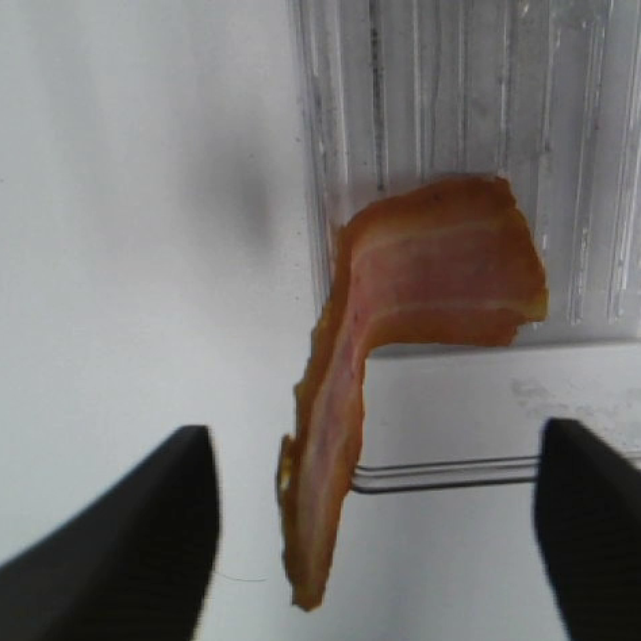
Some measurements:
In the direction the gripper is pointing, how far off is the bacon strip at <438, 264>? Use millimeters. 71 mm
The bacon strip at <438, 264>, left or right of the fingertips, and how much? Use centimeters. right 1.9 cm
